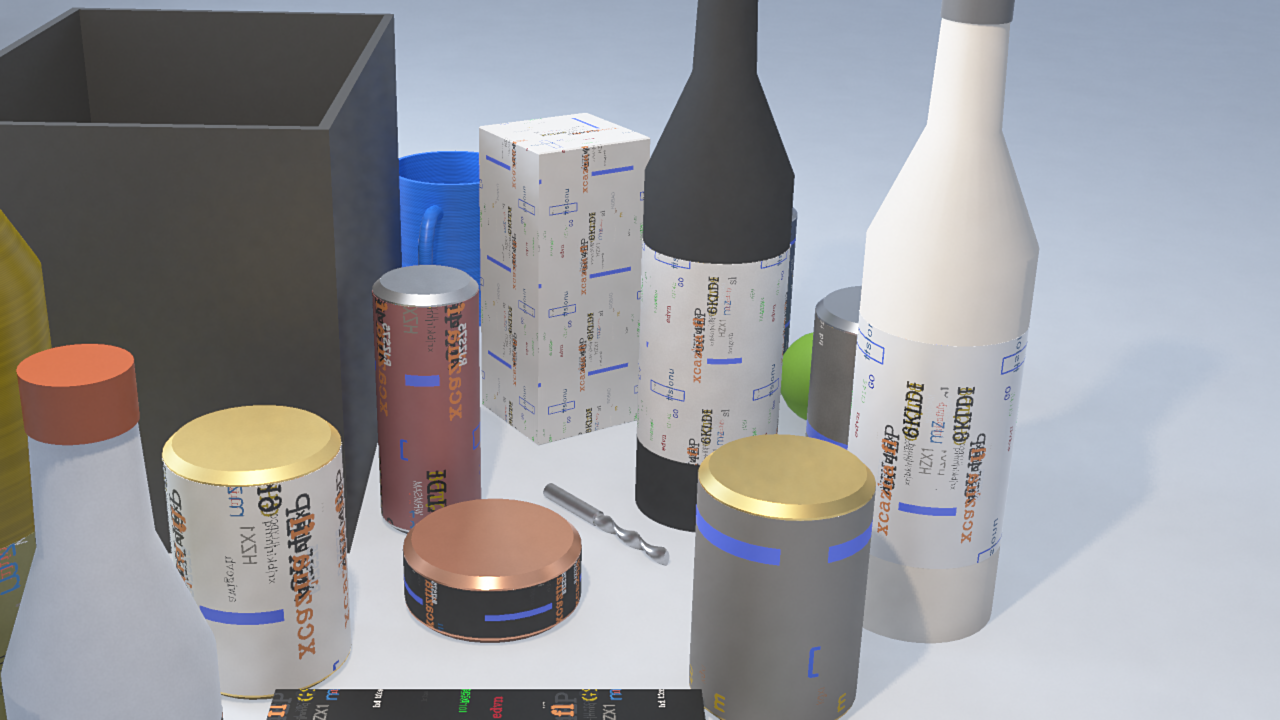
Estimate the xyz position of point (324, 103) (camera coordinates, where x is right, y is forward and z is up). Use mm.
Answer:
(-203, 999, 165)

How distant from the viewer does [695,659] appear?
2.200 ft

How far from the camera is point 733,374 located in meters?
0.789

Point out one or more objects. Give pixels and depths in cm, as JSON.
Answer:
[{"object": "can", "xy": [780, 578], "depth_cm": 62.6}]

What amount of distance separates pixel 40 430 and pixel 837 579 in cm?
33.2

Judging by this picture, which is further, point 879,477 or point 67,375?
point 879,477

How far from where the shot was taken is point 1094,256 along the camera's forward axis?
4.186 ft

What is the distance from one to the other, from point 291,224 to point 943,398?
309 millimetres

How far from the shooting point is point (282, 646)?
26.05 inches

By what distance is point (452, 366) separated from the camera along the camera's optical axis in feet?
2.541

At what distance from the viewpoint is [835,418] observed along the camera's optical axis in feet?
2.718

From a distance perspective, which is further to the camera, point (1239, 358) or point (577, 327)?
point (1239, 358)

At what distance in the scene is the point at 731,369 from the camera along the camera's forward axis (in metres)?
0.787

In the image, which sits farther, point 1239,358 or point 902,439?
point 1239,358

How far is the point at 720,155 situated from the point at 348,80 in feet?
0.662

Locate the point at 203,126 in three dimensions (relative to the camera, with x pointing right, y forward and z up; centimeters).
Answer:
(-19.8, 70.7, 10.6)

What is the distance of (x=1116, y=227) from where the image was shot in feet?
4.437

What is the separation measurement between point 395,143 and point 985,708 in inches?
20.88
